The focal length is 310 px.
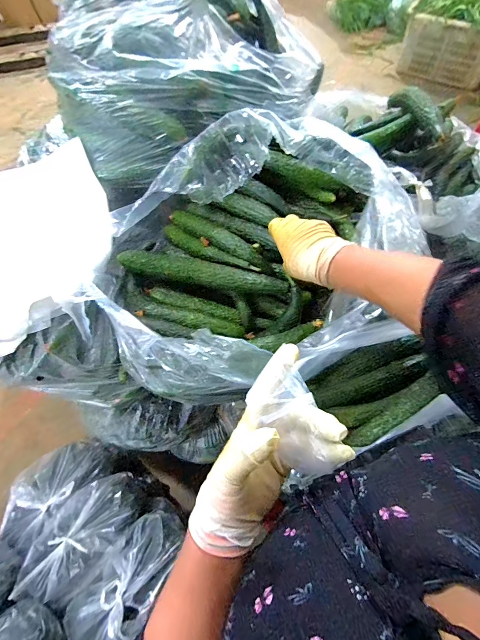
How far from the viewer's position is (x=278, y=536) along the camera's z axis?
0.258 meters

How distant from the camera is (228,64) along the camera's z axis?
54.6cm

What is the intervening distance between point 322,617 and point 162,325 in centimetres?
41.0

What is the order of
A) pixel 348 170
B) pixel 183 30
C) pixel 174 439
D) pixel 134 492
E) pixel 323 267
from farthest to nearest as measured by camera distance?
1. pixel 134 492
2. pixel 174 439
3. pixel 183 30
4. pixel 348 170
5. pixel 323 267

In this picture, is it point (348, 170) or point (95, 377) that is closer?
point (348, 170)

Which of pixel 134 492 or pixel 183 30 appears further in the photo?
pixel 134 492

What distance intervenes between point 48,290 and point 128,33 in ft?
1.429

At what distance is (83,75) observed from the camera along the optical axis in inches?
20.73

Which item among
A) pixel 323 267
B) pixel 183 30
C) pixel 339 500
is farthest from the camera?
pixel 183 30

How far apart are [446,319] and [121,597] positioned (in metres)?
0.924

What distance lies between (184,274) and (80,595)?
2.747 ft

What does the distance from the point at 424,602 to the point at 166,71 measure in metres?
0.694

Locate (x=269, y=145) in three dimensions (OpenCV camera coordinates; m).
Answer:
(0.050, -0.290, 0.520)

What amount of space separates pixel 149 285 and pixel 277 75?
1.549ft

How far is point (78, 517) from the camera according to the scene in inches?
32.46

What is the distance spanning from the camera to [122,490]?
2.856 ft

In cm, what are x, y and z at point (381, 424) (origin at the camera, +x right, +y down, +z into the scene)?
(19.3, 14.3, 42.8)

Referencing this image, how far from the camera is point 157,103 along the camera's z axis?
0.536m

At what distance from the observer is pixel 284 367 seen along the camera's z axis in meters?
0.296

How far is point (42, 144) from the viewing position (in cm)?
71.4

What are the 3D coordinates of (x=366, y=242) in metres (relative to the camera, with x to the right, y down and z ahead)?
(0.194, -0.118, 0.480)

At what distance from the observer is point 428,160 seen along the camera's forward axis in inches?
27.20

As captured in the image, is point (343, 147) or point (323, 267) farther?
point (343, 147)
